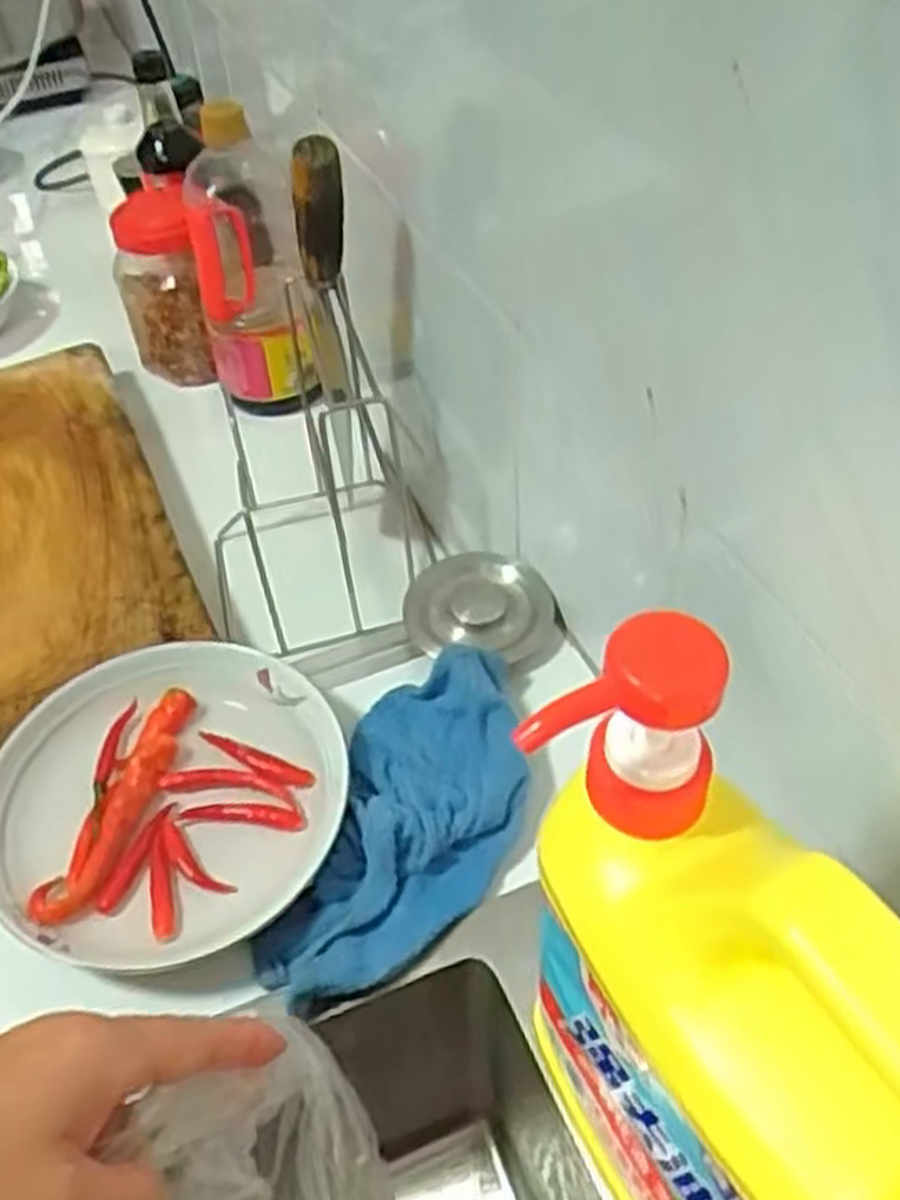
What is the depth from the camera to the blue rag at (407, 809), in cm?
48.9
